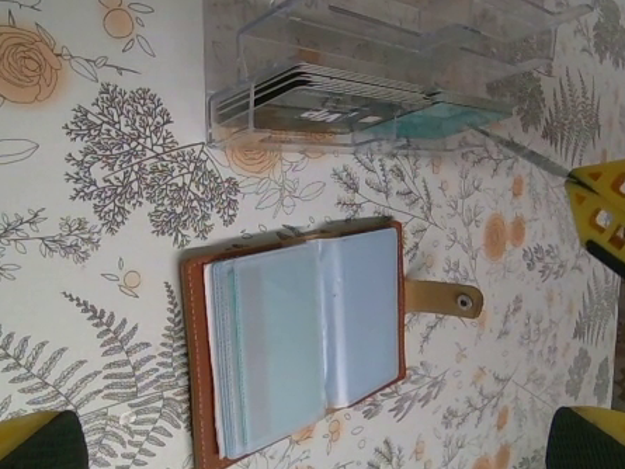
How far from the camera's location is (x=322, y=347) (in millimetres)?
294

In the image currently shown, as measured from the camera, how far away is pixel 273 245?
0.897 ft

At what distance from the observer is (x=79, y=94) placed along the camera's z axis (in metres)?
0.205

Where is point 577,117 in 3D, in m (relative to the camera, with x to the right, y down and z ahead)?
(0.272, -0.120, 0.560)

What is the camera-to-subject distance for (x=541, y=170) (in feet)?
1.653

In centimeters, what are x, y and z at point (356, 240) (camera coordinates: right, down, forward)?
(2.4, 0.4, 30.6)

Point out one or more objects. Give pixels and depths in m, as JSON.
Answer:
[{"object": "floral-patterned worktop", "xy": [20, 205], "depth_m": 0.193}]

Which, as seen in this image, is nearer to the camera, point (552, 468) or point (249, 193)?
point (552, 468)

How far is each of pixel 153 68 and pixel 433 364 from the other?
279mm

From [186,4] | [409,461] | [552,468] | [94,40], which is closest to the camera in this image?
[552,468]

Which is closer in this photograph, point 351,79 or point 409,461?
point 351,79

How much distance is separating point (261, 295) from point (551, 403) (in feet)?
1.399

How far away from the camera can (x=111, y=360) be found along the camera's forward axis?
0.221m

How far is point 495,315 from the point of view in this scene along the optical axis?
458 millimetres

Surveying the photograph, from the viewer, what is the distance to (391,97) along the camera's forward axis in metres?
0.247

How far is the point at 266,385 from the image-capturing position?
0.873 ft

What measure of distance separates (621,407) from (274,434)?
0.665 m

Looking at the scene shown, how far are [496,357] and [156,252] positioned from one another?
1.102 ft
